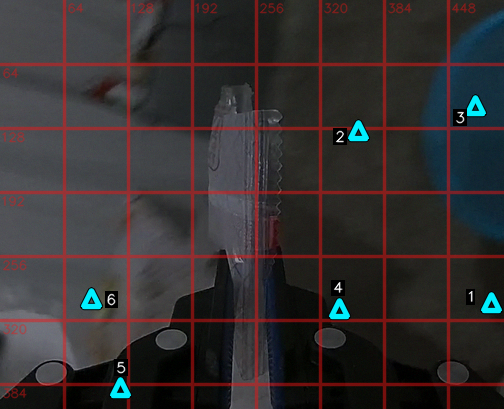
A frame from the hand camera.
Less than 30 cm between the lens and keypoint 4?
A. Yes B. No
B

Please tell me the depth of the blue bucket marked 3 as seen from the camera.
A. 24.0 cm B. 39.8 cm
B

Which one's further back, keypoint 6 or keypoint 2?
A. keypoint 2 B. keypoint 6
B

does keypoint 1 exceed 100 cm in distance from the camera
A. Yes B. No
B

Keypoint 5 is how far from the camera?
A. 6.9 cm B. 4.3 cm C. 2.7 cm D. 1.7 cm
A

